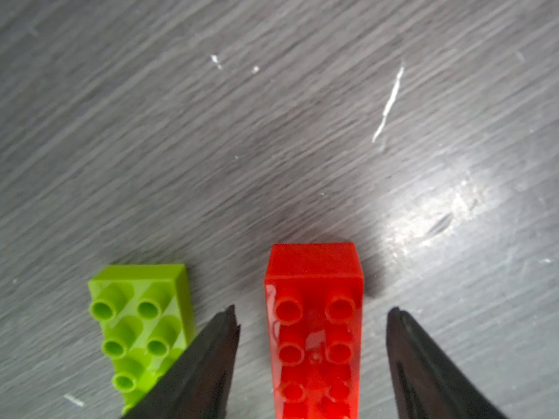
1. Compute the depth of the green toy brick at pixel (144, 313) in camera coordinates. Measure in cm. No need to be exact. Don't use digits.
Nine centimetres
